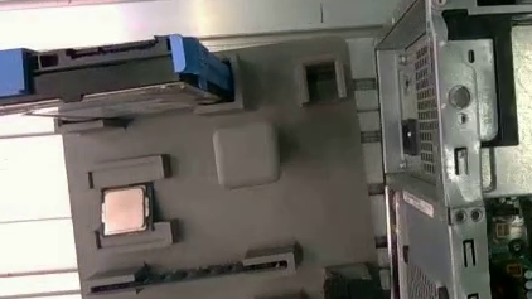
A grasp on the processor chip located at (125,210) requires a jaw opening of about 0.033 m.
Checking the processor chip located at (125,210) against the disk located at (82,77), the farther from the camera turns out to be the processor chip.
